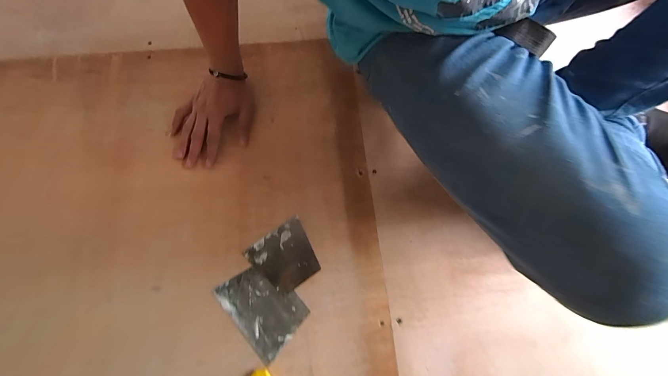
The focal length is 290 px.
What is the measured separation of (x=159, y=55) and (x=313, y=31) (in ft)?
0.99

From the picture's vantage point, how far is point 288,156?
1.702ft

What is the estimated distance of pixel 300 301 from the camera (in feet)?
1.50

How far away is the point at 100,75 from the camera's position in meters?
0.53

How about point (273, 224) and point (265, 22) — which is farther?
point (265, 22)

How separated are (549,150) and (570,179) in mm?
28

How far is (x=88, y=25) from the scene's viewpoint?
556mm

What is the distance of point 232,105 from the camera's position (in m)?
0.50

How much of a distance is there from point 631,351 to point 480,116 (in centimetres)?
51.5

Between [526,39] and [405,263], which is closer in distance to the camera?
[526,39]

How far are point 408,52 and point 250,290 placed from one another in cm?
40.7

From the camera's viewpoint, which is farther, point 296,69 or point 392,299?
point 296,69

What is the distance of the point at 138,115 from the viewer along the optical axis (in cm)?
51.2

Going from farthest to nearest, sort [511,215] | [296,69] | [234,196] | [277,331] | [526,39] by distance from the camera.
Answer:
1. [296,69]
2. [234,196]
3. [277,331]
4. [526,39]
5. [511,215]

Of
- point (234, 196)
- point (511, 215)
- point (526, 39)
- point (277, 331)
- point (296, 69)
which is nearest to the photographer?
point (511, 215)

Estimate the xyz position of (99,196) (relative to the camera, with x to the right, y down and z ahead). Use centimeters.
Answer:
(-40.5, 1.5, 49.2)

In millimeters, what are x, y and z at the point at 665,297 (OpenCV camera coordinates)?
(212, 70, 182)

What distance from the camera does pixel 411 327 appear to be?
0.45 m

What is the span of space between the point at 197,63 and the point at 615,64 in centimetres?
64.3

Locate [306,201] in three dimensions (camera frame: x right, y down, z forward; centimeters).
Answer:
(-4.9, 2.3, 49.7)

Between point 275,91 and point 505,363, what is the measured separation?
0.60 metres

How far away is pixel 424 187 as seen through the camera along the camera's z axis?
0.51 m

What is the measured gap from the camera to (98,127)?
20.25 inches
